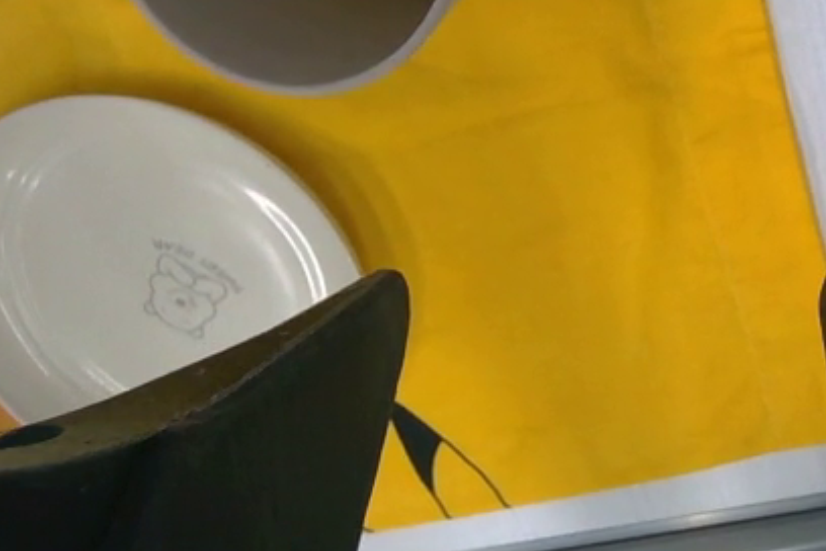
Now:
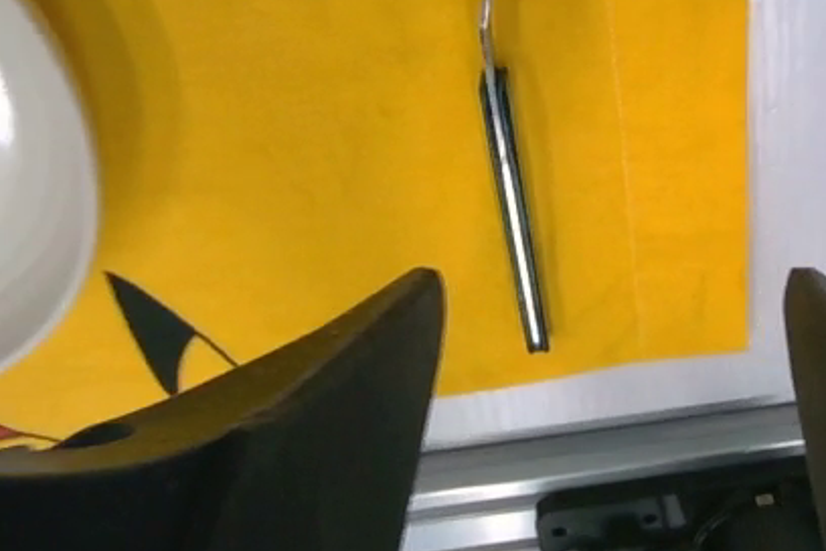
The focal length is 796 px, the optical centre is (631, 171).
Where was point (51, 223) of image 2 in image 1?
hidden
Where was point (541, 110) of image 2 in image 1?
[661, 254]
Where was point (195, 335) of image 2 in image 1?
[441, 440]
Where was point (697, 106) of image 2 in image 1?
[778, 237]
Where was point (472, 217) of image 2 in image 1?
[624, 339]
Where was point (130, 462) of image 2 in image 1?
on the gripper
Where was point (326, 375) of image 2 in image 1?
on the gripper
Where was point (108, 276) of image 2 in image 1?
hidden
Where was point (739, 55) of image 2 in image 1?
[803, 195]
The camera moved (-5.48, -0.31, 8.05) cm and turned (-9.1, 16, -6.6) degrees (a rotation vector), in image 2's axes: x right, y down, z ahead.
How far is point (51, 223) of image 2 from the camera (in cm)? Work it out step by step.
Same point in image 1: hidden, so can't triangulate
Depth ≈ 23.6 cm
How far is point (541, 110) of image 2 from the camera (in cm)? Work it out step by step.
Same point in image 1: (661, 254)
Lens distortion: small
Without the rotation = (661, 254) rotated by (9.1, -16, 6.6) degrees = (433, 117)
Parallax in x = 433 − 541 = -108 px
Pixels from centre = 433 − 631 = -198 px
Depth = (focal length × move right − pixels from centre × move ahead) ÷ parallax = (796 × (-5.48) − (-198) × 8.05) ÷ (-108) = (-4362.08 − (-1593.9)) ÷ (-108) = -2768.18 ÷ (-108) = 25.6 cm
